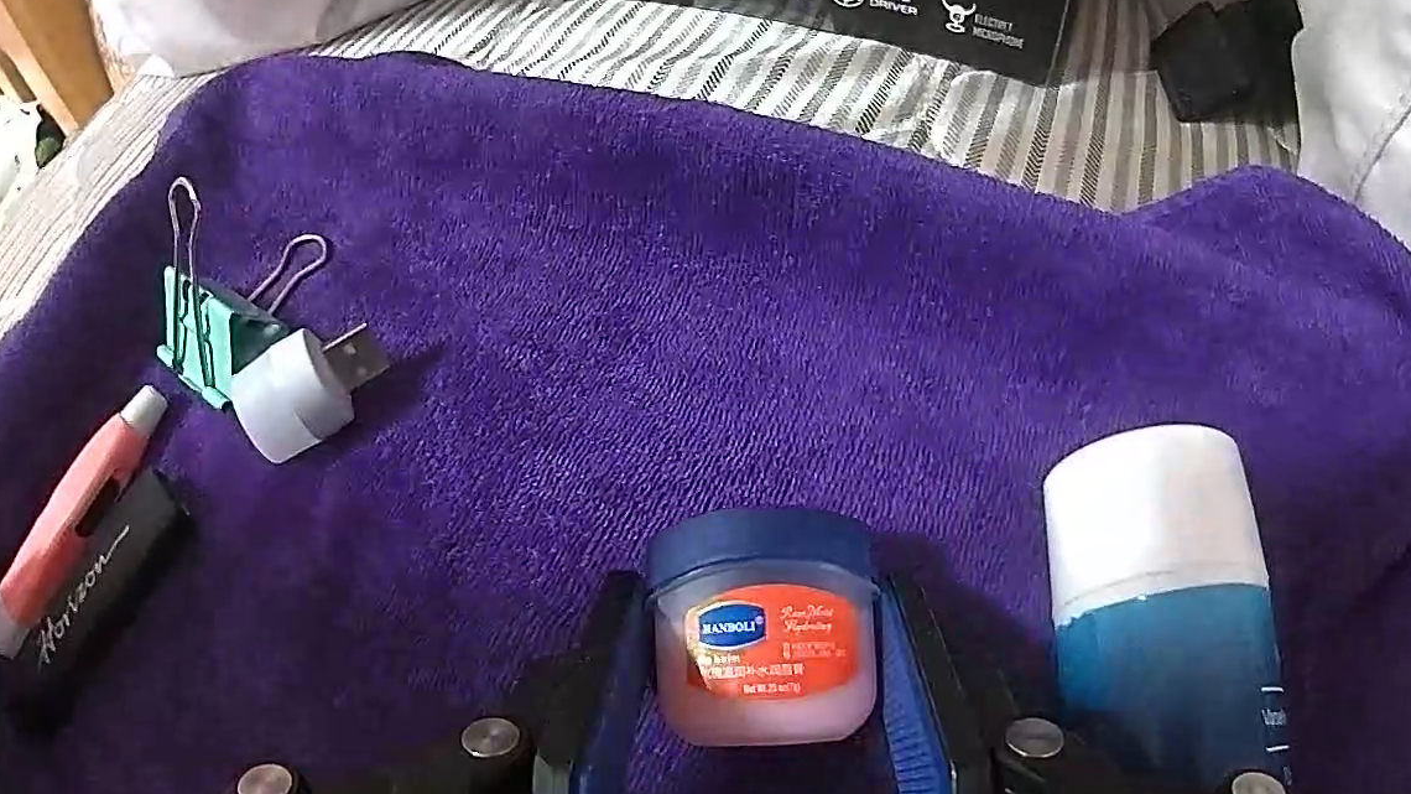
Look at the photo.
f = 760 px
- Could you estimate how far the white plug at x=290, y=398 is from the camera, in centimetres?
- approx. 13.4 cm
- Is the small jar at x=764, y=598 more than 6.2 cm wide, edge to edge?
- nope
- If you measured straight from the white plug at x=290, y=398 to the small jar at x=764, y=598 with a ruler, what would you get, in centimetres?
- approx. 10.4 cm
